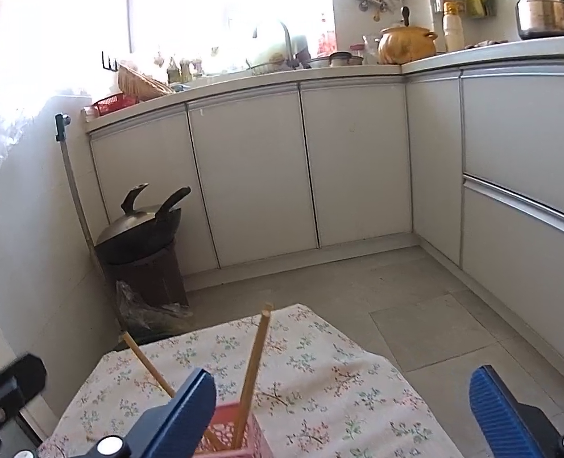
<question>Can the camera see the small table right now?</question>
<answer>Yes.</answer>
